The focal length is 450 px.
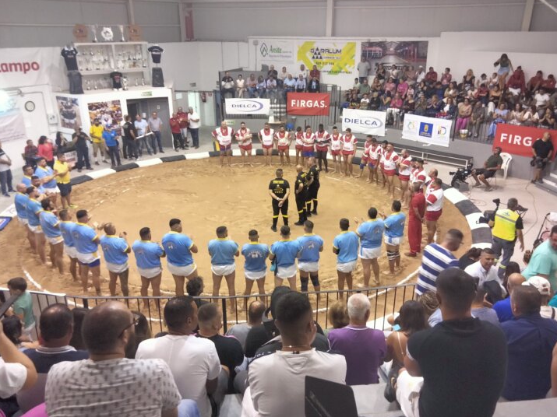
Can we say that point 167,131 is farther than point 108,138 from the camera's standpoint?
Yes

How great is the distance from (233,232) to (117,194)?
5.20m

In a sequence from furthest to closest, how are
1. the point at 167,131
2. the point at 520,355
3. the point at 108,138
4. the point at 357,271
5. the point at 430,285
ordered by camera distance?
the point at 167,131 > the point at 108,138 > the point at 357,271 > the point at 430,285 > the point at 520,355

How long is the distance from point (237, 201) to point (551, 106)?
1084 centimetres

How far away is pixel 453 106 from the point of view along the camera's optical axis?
16.9 metres

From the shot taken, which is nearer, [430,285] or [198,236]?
[430,285]

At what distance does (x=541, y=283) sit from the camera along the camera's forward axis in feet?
14.4

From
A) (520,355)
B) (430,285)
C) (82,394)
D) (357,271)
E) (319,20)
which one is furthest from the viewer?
(319,20)

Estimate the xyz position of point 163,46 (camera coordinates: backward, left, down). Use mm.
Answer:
(-24429, 6249, -8811)

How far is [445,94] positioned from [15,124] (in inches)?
650

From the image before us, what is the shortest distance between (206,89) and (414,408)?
26.5m

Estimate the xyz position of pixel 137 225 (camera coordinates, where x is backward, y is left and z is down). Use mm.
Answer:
(-12030, 3750, 444)

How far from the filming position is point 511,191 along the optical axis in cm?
1357

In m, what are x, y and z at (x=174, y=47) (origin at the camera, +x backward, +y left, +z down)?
(-25.25, 5.81, -9.02)

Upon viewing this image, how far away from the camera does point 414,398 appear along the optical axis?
299cm

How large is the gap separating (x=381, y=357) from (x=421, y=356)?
69.7 inches

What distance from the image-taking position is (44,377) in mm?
3372

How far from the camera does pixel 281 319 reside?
272cm

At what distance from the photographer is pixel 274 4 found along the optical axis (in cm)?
2556

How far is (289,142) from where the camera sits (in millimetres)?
16651

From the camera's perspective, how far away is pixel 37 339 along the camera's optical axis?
6926 mm

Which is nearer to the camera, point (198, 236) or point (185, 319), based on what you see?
point (185, 319)

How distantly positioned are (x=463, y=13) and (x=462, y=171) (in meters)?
10.5
